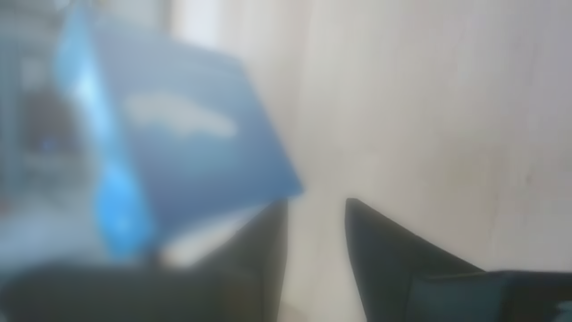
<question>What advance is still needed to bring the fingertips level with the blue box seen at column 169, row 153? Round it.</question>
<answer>Approx. 4 inches</answer>
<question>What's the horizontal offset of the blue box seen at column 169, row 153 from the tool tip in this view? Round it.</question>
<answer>Left 4 inches</answer>
